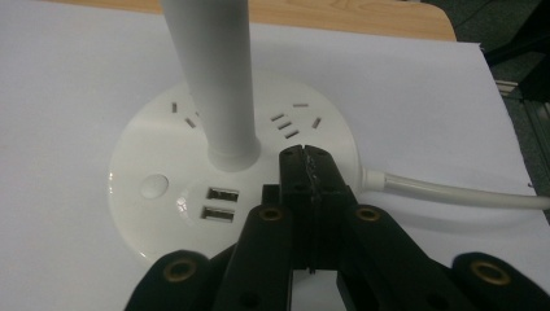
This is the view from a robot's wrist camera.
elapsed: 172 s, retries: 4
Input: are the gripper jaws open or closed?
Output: Closed, or very nearly
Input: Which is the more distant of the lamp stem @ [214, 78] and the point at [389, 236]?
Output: The lamp stem @ [214, 78] sits farther back.
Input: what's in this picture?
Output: A black gripper is in front of a round white base with power sockets, USB ports and an upright white stem.
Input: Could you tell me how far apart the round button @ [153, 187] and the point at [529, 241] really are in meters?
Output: Approximately 0.186 m.
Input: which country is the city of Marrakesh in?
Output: Marrakesh is in Morocco.
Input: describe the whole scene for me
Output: A round white base with sockets, two USB ports and a thick white stem sits on a pale surface, with a white cable running off to the right. A black gripper reaches in from the bottom of the frame. A strip of wood and a dark floor show along the far edge.
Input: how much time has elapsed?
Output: 172 s have elapsed.
